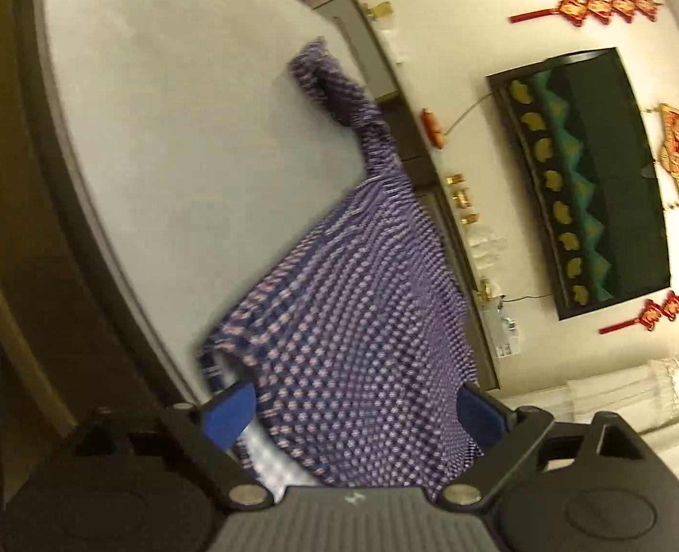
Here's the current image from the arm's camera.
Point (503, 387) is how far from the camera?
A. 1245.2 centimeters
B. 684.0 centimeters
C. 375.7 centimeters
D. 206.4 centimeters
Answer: D. 206.4 centimeters
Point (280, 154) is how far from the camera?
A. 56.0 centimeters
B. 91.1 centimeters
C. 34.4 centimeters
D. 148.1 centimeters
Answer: C. 34.4 centimeters
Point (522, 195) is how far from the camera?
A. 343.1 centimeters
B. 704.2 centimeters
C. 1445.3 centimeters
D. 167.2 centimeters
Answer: D. 167.2 centimeters
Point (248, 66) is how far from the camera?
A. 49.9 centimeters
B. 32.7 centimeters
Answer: B. 32.7 centimeters
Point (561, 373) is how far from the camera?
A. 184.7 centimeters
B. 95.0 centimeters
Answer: A. 184.7 centimeters
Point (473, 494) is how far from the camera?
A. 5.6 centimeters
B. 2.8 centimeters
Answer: A. 5.6 centimeters
